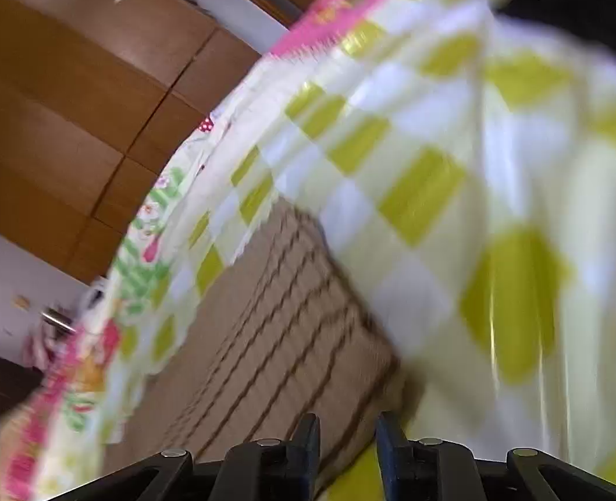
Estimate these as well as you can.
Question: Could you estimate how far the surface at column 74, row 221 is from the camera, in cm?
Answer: 227.3

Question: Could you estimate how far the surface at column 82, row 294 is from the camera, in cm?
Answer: 238.9

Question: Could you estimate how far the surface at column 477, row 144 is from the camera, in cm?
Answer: 21.9

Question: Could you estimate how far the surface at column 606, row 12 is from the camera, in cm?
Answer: 16.6

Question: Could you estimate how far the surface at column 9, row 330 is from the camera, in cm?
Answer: 176.1

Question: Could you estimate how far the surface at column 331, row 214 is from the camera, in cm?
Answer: 32.4

